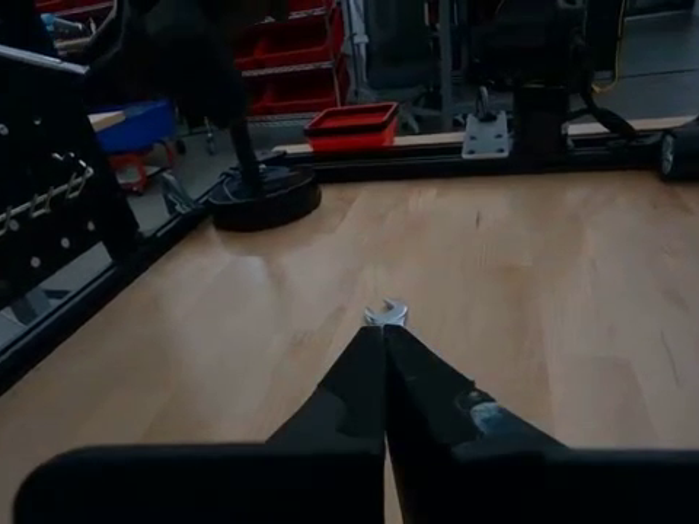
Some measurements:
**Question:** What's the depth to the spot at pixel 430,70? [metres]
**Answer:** roughly 3.319 metres

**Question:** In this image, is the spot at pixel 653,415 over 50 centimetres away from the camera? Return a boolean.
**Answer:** false

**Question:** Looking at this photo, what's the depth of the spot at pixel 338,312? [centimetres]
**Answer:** roughly 34.4 centimetres

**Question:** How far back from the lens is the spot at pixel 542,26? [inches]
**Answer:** roughly 17.5 inches

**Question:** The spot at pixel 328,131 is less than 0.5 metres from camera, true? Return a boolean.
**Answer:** false

